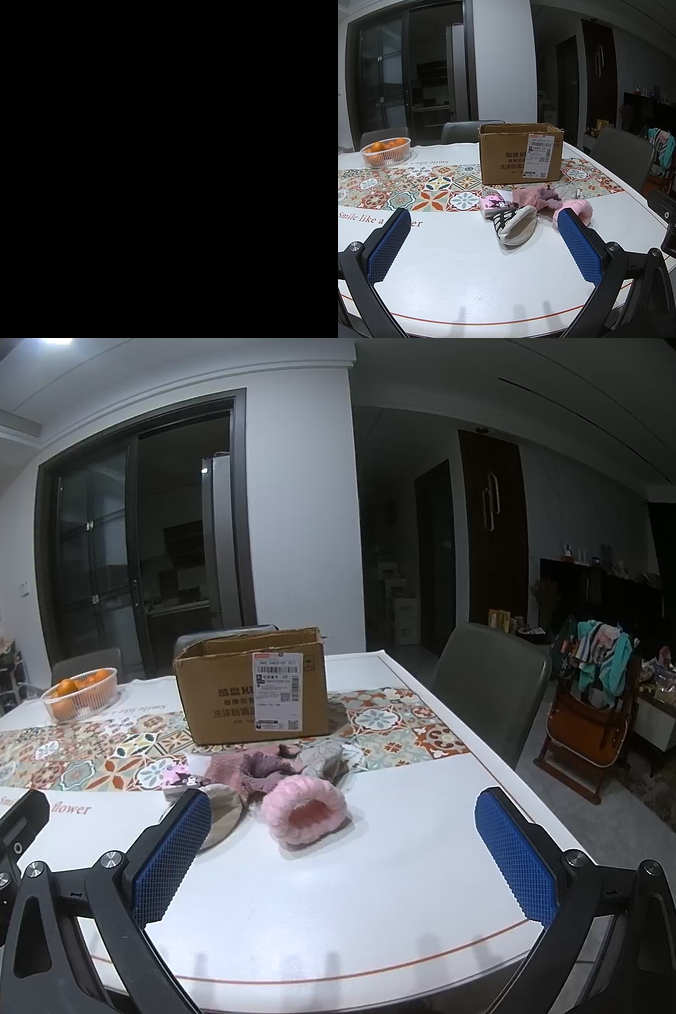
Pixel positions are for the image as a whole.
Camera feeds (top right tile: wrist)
Query: Would the open cardboard box @ (519, 154) go between two walls 30 cm apart? (yes/no)
Result: yes
Query: What depth would a depth sensor at the camera report for the white table @ (457, 266) in cm? Tell me briefly.
Result: 25.6 cm from the camera.
Query: closer to camera: the patterned runner @ (385, 190) or the pink tissue pack @ (496, 206)? Answer in a sentence.
Result: I'd say the pink tissue pack.
